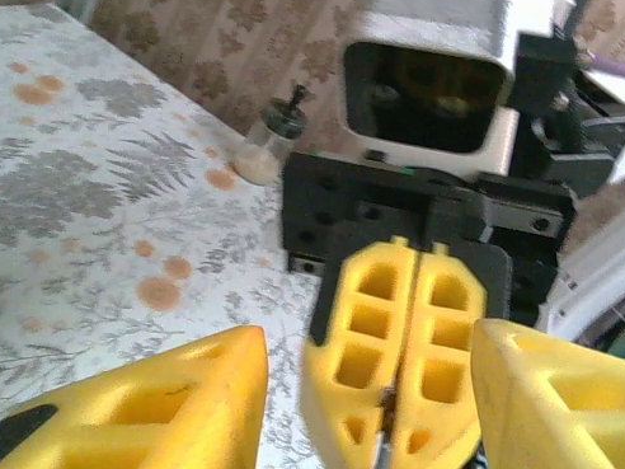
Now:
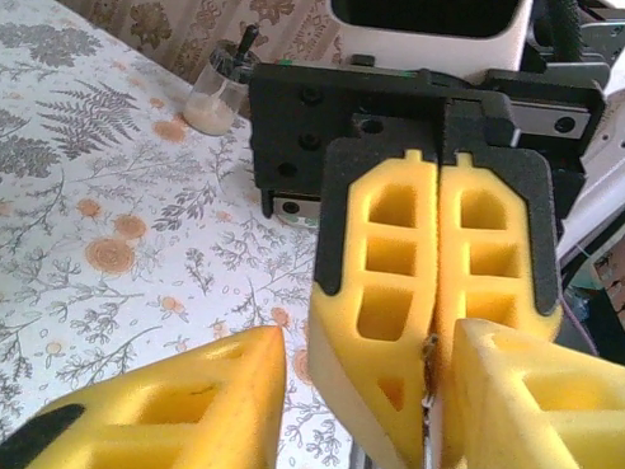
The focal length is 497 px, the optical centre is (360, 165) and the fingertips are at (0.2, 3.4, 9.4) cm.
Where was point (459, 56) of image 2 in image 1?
[454, 160]
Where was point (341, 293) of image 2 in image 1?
[326, 346]
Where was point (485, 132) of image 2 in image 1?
[462, 228]
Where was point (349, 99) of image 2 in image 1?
[357, 190]
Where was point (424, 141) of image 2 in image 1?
[411, 230]
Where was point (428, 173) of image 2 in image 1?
[408, 257]
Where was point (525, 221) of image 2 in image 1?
[483, 305]
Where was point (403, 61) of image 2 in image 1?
[410, 159]
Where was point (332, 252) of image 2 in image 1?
[323, 312]
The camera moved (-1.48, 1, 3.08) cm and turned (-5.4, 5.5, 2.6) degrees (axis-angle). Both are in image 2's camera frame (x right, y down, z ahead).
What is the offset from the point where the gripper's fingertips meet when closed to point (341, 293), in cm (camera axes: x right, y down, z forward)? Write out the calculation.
Same point in image 1: (326, 346)
Lens distortion: small
Without the rotation = (326, 346) rotated by (5.4, -5.5, -2.6) degrees = (286, 298)
Shift in x = 286 - 341 = -55 px
Pixels from centre = 286 - 360 = -74 px
Depth = (focal length * move right - pixels from centre * move ahead) / shift = (497 * (-1.48) - (-74) * 3.08) / (-55) = (-735.56 - (-227.92)) / (-55) = -507.64 / (-55) = 9.2 cm
Right of the camera = (x - centre x) * depth / focal length = (341 - 360) * 9.2 / 497 = -0.4 cm
Down from the camera = (y - centre y) * depth / focal length = (293 - 165) * 9.2 / 497 = 2.4 cm
From the fingertips = (right, down, depth) - fingertips = (-0.4, 2.4, 9.2) - (0.2, 3.4, 9.4) = (-0.6, -1.0, -0.2) cm
Is that point where the fingertips would close? maybe
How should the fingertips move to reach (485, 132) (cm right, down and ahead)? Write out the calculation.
Same point in image 1: (462, 228)
Lens distortion: small
Without the rotation = (462, 228) rotated by (5.4, -5.5, -2.6) degrees = (414, 177)
Shift in x = 414 - 485 = -71 px
Pixels from centre = 414 - 360 = 54 px
Depth = (focal length * move right - pixels from centre * move ahead) / shift = (497 * (-1.48) - 54 * 3.08) / (-71) = (-735.56 - 166.32) / (-71) = -901.88 / (-71) = 12.7 cm
Right of the camera = (x - centre x) * depth / focal length = (485 - 360) * 12.7 / 497 = 3.2 cm
Down from the camera = (y - centre y) * depth / focal length = (132 - 165) * 12.7 / 497 = -0.8 cm
From the fingertips = (right, down, depth) - fingertips = (3.2, -0.8, 12.7) - (0.2, 3.4, 9.4) = (3.0, -4.2, 3.3) cm
Is that point where the fingertips would close? no
